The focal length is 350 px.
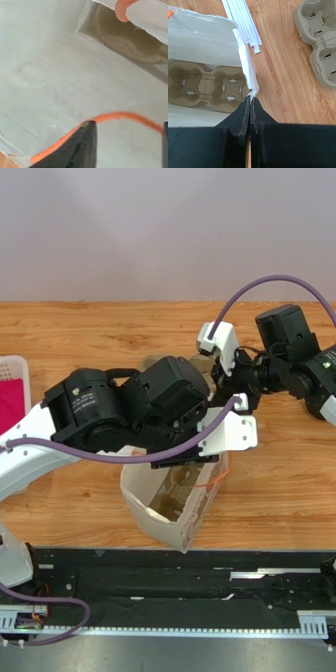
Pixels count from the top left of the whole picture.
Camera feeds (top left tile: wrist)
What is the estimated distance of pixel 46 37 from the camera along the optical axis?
331mm

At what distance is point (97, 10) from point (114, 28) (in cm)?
3.0

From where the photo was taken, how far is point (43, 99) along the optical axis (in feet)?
0.938

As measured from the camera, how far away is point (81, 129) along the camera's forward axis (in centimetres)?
13.2

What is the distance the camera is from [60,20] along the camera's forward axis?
35.2 cm

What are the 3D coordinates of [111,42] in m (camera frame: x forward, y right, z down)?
(0.422, 0.035, -0.051)

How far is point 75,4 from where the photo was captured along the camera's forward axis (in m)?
0.372

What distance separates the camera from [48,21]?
32.5cm

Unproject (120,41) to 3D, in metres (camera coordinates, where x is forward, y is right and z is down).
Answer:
(0.421, 0.046, -0.052)

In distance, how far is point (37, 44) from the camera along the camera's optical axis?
0.317m

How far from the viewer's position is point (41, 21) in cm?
31.1
